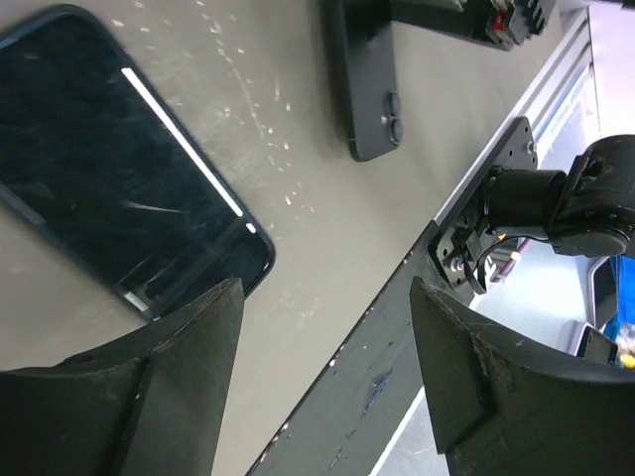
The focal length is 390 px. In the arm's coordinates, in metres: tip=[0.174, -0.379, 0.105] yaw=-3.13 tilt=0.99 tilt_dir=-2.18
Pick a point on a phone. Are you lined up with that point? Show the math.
Phone: at (102, 169)
Where the gripper would land, going straight down: (233, 262)
Gap right in the picture: about -0.059 m
Gap up in the picture: about 0.047 m
Picture right, in the arm's axes = (cos(yaw), sin(yaw)) = (cos(-3.13), sin(-3.13)) = (-1.000, -0.012)
Picture up, in the arm's axes = (-sin(yaw), cos(yaw)) = (0.012, -1.000)
Move = gap right * picture right + gap up * picture up = -0.059 * (-1.000, -0.012) + 0.047 * (0.012, -1.000) = (0.060, -0.046) m
Goal = tip + move = (0.174, -0.379) + (0.060, -0.046) = (0.234, -0.425) m
Length of the move = sqrt(0.060^2 + (-0.046)^2) = 0.076 m
Lined up (within 0.02 m)? 0.076 >= 0.02, so no
